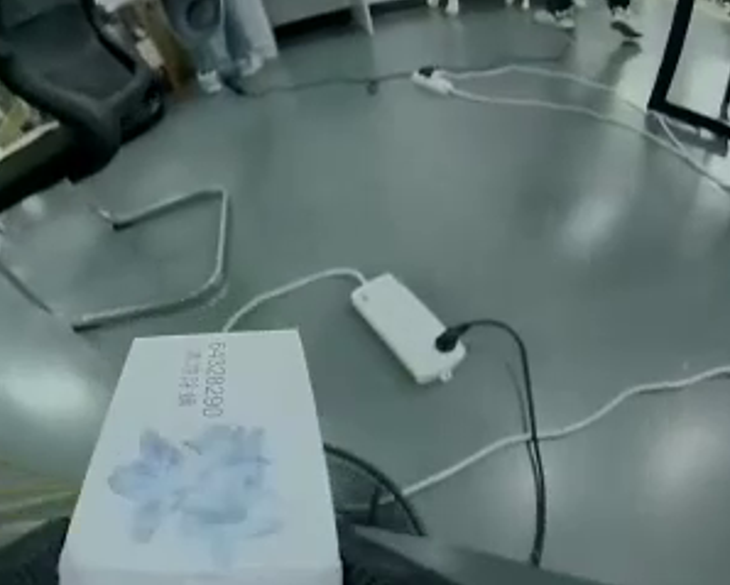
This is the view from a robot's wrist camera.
> Estimate the camera's range to the spot at pixel <412, 77>. Report lengths in cm.
151.5 cm
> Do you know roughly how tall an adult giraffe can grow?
An adult giraffe can grow to roughly 5.5 metres tall.
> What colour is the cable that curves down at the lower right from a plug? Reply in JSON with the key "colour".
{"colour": "black"}
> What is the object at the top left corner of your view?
It's a dark chair.
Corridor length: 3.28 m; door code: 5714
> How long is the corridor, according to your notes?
3.28 m
> how far is it the power strip @ <407, 326> to the spot at pixel <153, 25>
Report lengths in cm.
248.3 cm
> Depth reading at the power strip @ <407, 326>, in cm?
67.4 cm
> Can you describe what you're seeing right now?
I see a white box with a blue floral print close to me, above a shiny grey-green floor with cables, power strips, metal chair legs and a few people's feet in the background.
